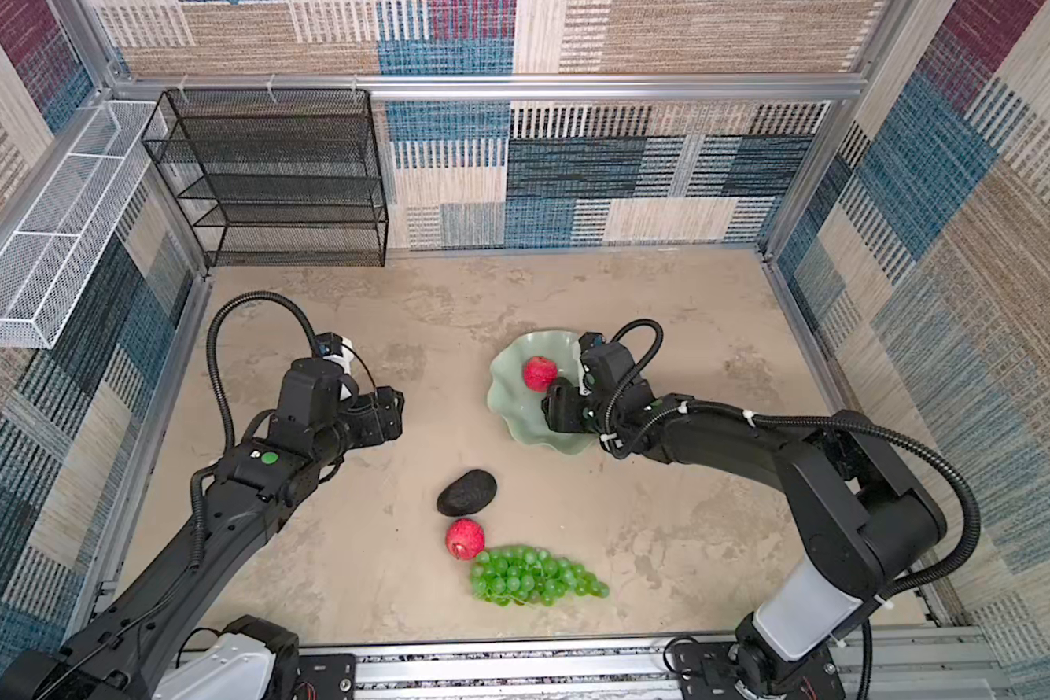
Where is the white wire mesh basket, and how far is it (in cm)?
(28, 301), 71.2 cm
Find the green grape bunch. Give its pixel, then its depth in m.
(502, 575), 0.802 m
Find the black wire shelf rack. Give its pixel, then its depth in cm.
(261, 178), 112.2 cm
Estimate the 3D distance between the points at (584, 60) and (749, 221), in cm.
52.7
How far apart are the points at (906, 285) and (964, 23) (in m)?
0.36
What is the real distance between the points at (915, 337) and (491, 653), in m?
0.76
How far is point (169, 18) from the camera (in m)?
0.89
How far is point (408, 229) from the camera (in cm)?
122.0
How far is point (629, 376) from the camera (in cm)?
75.1
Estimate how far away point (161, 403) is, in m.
1.07
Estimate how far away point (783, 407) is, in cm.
100.7
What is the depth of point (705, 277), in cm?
119.4
